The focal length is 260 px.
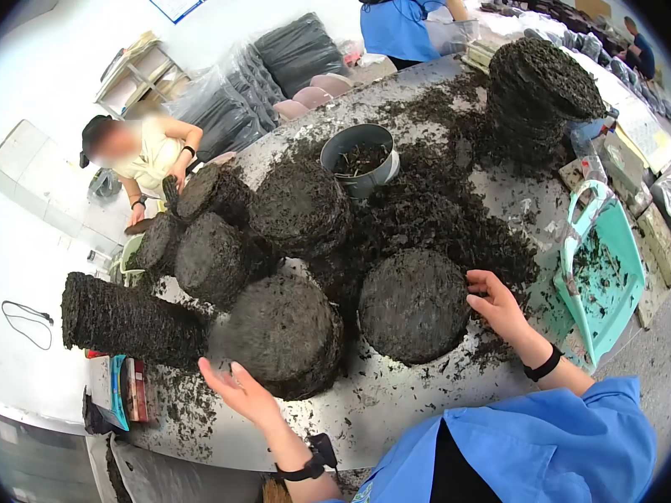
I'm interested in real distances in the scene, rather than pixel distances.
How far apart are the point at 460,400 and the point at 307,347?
31.0cm

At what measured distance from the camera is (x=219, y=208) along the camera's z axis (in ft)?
2.29

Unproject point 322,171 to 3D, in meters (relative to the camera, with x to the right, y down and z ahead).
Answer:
(-0.027, -0.172, 0.539)

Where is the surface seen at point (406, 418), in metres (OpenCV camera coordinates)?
(0.141, 0.320, 0.411)

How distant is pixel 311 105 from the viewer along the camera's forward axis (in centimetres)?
130.6

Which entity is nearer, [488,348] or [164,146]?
[488,348]

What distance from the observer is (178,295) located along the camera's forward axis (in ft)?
2.72

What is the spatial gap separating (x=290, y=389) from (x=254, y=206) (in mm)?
395

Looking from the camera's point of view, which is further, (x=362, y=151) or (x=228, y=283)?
(x=362, y=151)

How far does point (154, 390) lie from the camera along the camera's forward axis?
729 millimetres

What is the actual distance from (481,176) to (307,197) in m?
0.43

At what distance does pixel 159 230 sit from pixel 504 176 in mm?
1024

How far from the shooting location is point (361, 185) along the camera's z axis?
2.052 feet

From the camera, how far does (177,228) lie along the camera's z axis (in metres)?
0.71

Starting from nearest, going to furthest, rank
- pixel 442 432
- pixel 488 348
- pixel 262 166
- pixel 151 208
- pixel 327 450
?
pixel 442 432 < pixel 327 450 < pixel 488 348 < pixel 262 166 < pixel 151 208

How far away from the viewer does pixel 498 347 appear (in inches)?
15.59

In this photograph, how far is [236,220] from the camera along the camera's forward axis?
2.440 ft

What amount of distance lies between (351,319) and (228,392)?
0.30m

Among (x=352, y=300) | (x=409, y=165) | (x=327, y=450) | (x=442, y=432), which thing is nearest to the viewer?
(x=442, y=432)

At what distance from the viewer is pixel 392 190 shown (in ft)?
1.96

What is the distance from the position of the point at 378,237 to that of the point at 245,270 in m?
0.32

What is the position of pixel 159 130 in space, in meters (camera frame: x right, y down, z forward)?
(-0.811, -0.575, 0.900)
